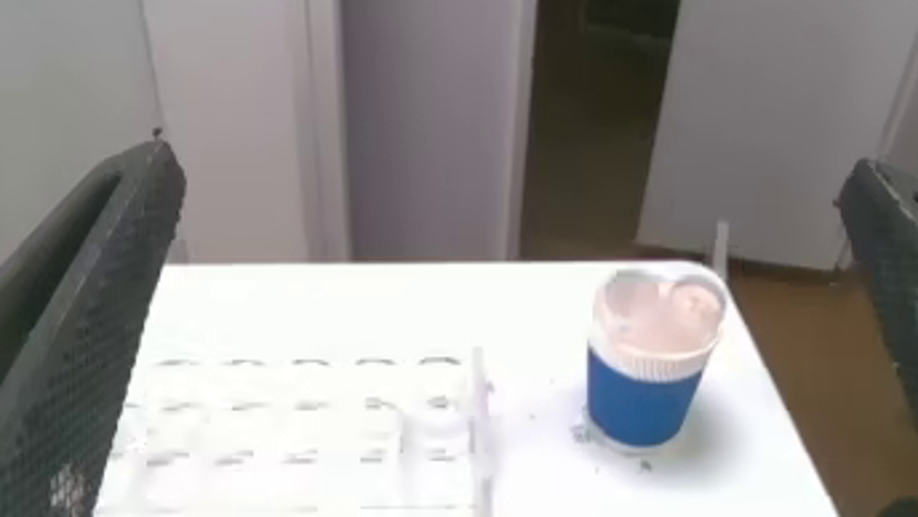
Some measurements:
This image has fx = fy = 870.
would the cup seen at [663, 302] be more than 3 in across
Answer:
Nope
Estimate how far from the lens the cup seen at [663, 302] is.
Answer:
Approximately 20.1 in
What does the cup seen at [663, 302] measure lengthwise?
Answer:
Approximately 4.7 in
